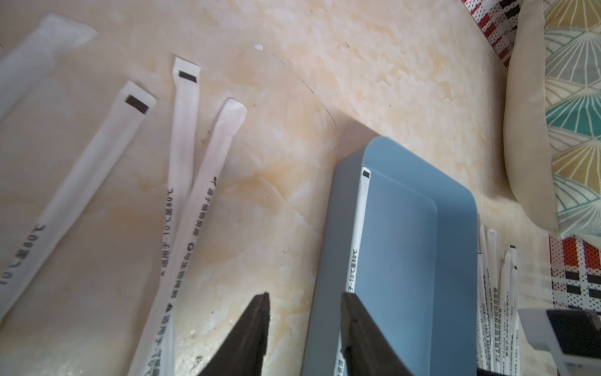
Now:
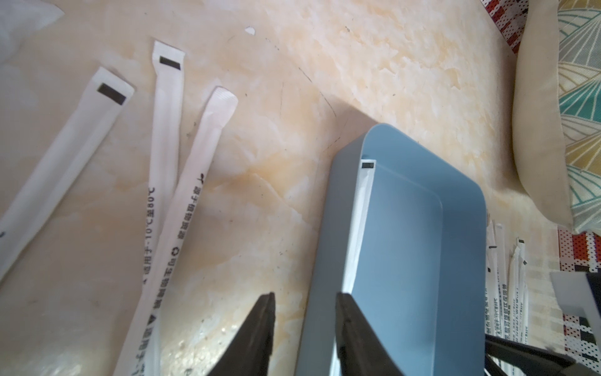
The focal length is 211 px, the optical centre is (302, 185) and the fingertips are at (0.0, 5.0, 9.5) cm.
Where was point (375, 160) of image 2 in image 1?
[373, 168]
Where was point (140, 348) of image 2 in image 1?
[158, 333]
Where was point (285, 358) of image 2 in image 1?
[288, 350]
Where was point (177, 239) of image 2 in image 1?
[193, 236]
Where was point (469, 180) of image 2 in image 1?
[462, 187]
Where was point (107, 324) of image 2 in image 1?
[129, 311]
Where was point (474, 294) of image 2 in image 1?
[464, 295]
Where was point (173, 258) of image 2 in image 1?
[189, 253]
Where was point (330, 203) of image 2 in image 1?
[330, 206]
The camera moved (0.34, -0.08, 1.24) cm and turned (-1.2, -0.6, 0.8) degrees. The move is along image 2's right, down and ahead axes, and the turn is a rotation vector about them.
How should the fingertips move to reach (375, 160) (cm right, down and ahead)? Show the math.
Same point in image 1: (373, 168)
Lens distortion: small
Corrected for the turn = (373, 168) rotated by (1.2, 0.6, -0.8) degrees = (375, 162)
Shift in y = 162 - 160 = 2 px, too small to triangulate
Depth by eye ≈ 18.1 cm
Right of the camera ≈ 6.2 cm
Down from the camera ≈ -2.0 cm
Offset = (right, down, depth) - fingertips = (6.2, -2.0, 18.1) - (0.0, 5.0, 9.5) = (6.2, -7.0, 8.6) cm
Between the fingers? no
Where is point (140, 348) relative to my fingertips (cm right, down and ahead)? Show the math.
Same point in image 1: (158, 333)
Lens distortion: small
Corrected for the turn = (158, 333) rotated by (1.2, 0.6, -0.8) degrees = (165, 327)
Shift in x = 165 - 140 = 25 px
Pixels from centre = 165 - 302 = -137 px
Depth = (focal length * move right - pixels from centre * move ahead) / shift = (211 * 0.34 - (-137) * 1.24) / 25 = (71.74 - (-169.88)) / 25 = 241.62 / 25 = 9.7 cm
Right of the camera ≈ -7.5 cm
Down from the camera ≈ 7.0 cm
Offset = (right, down, depth) - fingertips = (-7.5, 7.0, 9.7) - (0.0, 5.0, 9.5) = (-7.5, 2.0, 0.2) cm
Between the fingers? no
